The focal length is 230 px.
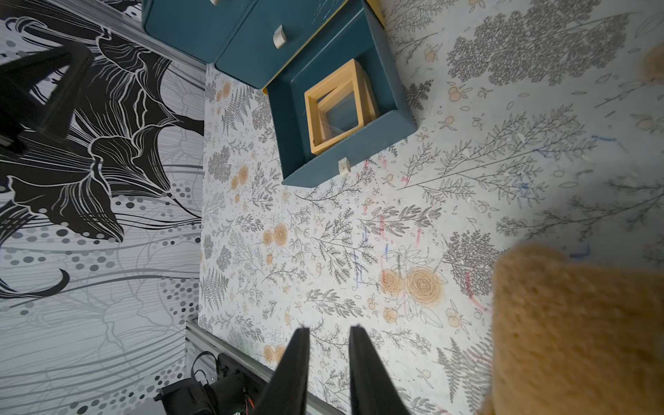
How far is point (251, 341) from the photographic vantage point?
18.82 inches

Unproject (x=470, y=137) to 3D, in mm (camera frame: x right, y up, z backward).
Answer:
(150, 70, -246)

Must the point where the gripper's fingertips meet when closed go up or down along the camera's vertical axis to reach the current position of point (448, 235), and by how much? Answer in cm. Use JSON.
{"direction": "up", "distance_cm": 2.2}

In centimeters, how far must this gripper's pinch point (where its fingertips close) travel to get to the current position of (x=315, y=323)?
30.1

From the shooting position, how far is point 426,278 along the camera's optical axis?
10.51 inches

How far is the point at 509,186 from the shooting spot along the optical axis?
223mm

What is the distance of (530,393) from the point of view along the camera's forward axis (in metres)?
0.121

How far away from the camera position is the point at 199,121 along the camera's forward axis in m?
0.732

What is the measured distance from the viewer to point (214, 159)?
24.77 inches

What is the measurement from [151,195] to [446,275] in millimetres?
729

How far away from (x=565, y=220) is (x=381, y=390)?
234mm

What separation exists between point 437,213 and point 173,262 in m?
0.718

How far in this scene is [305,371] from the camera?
79 millimetres

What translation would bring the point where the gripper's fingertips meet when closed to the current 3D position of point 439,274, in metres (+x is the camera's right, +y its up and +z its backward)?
(0.123, -0.019, -0.163)

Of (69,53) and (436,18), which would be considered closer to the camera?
(69,53)

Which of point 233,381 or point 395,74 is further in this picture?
point 233,381

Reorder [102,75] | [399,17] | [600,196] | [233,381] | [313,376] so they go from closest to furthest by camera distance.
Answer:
[600,196] < [399,17] < [313,376] < [233,381] < [102,75]

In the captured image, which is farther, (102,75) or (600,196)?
(102,75)

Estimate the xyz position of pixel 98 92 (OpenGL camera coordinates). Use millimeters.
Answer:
(-556, 259, -558)

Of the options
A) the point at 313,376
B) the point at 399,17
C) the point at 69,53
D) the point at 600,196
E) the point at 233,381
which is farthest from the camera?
the point at 233,381

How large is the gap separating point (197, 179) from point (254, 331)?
0.480 metres

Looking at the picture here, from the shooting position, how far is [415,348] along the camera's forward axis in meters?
0.271

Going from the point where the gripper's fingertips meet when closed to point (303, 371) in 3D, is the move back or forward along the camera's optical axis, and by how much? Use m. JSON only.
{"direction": "back", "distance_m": 0.021}

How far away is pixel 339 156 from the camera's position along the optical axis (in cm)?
29.8

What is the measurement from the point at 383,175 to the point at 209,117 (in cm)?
58.0

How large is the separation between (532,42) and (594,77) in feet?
0.195

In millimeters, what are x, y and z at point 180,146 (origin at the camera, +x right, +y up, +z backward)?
(-441, 170, -690)
